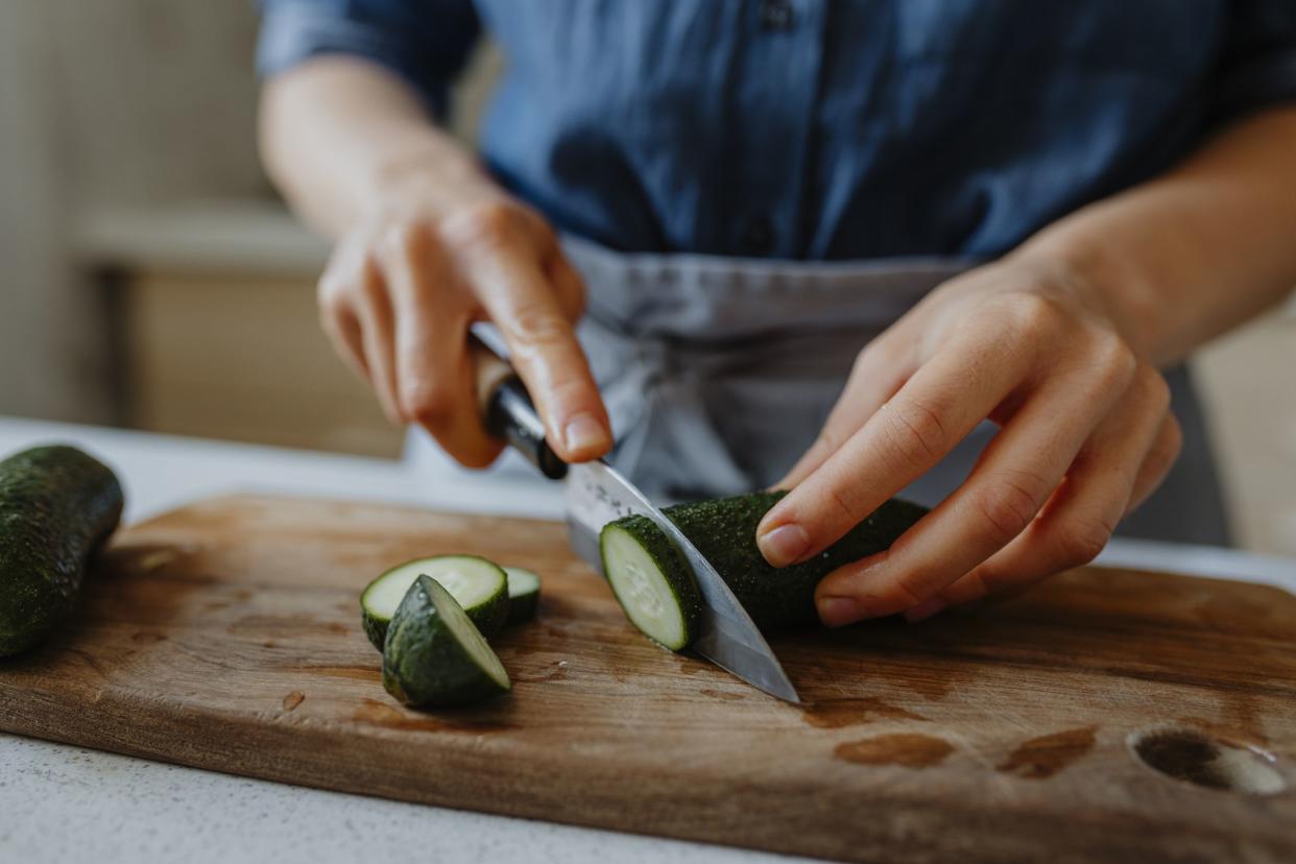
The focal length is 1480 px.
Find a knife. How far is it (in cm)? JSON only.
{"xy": [615, 504], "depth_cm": 43.4}
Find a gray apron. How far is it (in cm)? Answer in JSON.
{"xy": [785, 375], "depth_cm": 54.6}
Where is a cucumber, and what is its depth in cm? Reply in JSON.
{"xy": [729, 561], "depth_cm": 39.6}
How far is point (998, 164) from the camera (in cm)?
52.2
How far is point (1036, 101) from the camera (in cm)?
51.2
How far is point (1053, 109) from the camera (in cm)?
51.1
